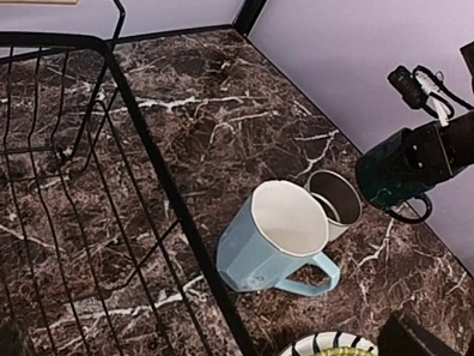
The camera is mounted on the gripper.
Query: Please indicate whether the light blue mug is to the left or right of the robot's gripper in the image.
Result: Right
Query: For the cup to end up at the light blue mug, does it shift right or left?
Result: Left
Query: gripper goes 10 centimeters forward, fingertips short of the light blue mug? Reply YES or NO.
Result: YES
